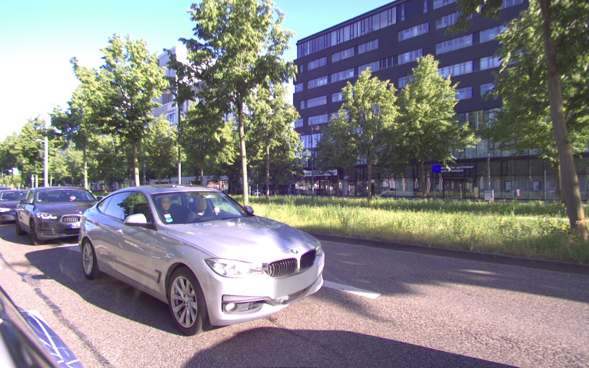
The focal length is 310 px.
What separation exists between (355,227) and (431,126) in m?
22.6

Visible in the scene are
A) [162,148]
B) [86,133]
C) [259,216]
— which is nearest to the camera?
[259,216]

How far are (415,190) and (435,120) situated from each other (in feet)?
62.5

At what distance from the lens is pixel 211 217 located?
473cm

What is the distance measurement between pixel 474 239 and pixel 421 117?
22598mm

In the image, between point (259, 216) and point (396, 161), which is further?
point (396, 161)

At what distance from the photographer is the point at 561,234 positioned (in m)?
5.82

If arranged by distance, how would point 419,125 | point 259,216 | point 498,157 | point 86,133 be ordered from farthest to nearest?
point 498,157 → point 419,125 → point 86,133 → point 259,216

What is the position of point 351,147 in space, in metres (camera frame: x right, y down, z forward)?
(4.66, -2.63, 23.25)

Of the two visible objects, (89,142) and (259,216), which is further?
(89,142)

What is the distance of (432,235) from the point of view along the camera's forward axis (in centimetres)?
704

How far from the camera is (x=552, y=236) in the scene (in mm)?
6090

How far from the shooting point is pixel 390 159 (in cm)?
2980

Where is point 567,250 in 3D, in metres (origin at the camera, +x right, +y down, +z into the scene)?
(4.89, 1.15, 5.38)

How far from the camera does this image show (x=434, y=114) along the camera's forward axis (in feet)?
98.7

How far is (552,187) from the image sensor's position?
33.7 meters

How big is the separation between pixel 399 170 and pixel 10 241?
29.2m

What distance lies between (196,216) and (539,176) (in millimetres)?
41841

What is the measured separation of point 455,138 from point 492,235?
78.8 feet

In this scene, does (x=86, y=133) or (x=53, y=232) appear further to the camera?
(x=86, y=133)

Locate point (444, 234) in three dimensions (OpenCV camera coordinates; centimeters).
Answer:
(354, 115, 700)

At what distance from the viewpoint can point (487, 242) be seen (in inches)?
244

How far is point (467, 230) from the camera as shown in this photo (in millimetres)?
6591
